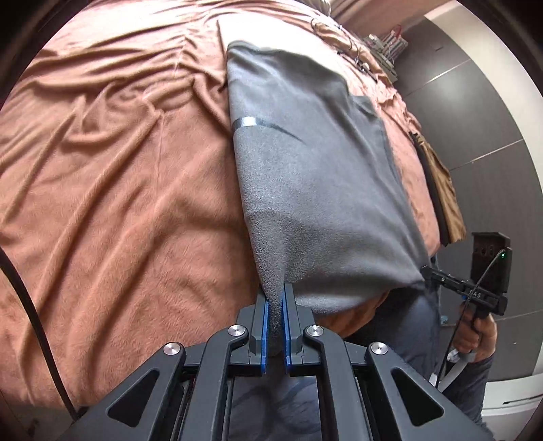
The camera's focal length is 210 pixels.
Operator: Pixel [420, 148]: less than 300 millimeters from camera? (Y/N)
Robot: N
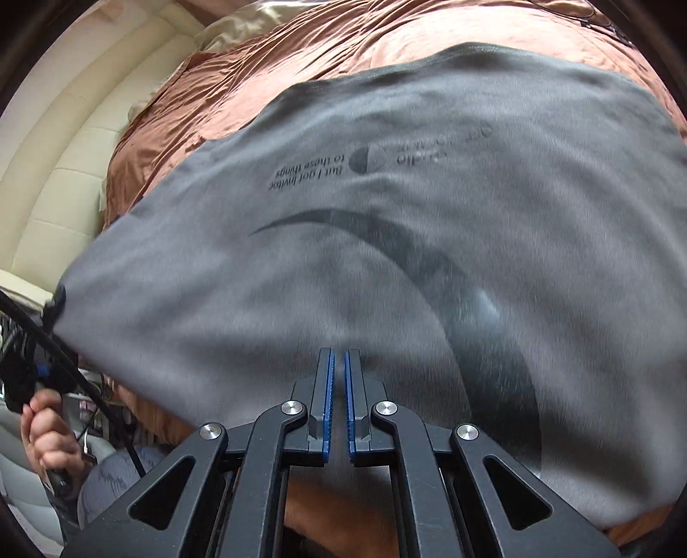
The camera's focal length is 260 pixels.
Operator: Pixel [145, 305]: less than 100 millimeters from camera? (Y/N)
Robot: N
